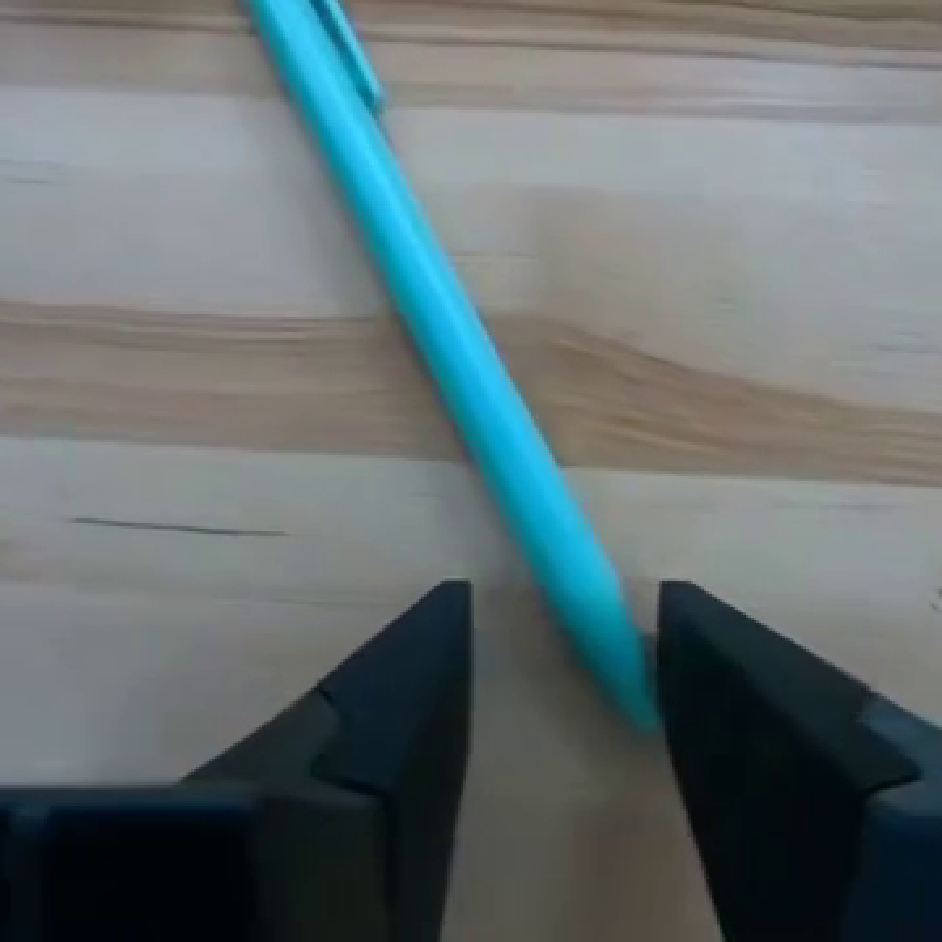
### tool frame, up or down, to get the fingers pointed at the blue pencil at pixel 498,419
up

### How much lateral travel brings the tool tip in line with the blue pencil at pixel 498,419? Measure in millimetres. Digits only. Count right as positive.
-10

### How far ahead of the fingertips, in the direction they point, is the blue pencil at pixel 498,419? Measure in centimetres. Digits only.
1.1

